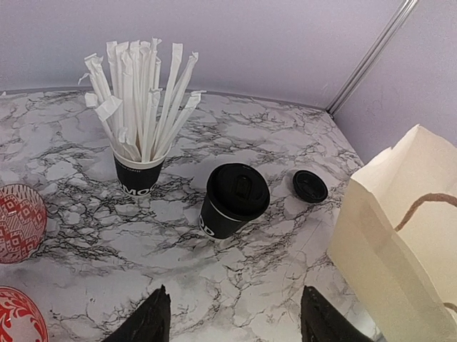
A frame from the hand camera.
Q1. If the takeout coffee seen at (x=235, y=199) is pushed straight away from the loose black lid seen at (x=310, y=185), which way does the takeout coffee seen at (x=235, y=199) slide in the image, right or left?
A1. Left.

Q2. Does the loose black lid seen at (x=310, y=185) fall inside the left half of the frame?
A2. No.

